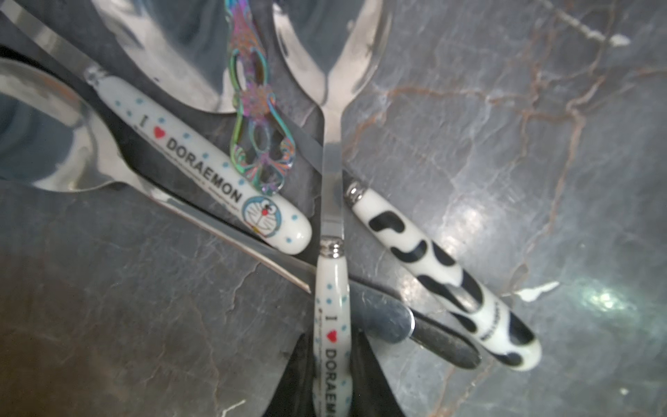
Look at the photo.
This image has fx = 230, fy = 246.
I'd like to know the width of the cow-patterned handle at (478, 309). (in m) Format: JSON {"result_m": 0.013}
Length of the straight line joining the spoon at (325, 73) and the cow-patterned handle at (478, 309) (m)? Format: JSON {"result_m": 0.091}
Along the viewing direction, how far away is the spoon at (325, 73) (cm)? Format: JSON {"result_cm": 7.8}
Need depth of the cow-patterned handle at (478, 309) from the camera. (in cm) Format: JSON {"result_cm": 7.9}
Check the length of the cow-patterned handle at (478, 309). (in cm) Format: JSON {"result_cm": 8.7}
